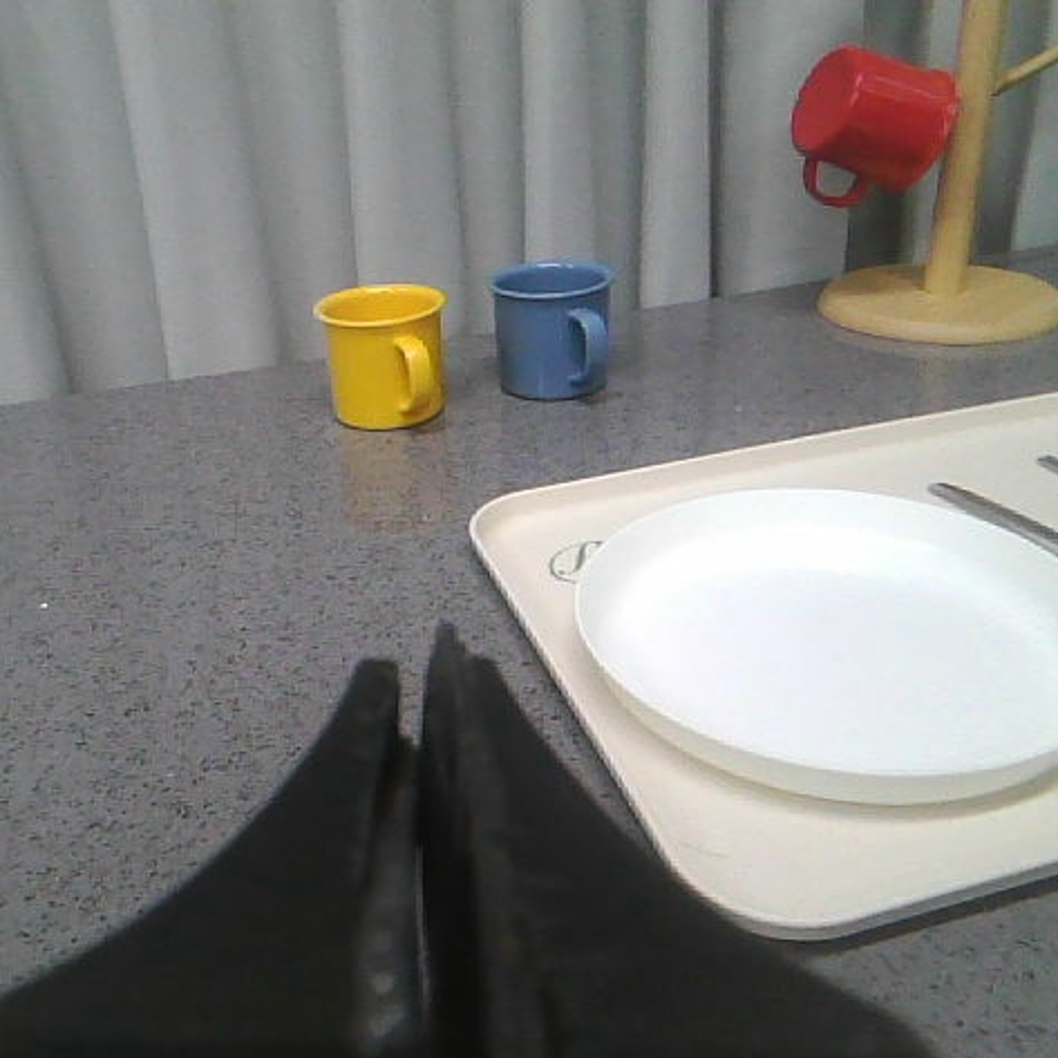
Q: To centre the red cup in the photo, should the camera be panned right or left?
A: Right
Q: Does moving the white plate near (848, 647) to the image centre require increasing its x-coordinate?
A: No
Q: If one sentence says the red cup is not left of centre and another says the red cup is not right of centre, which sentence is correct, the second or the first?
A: The first
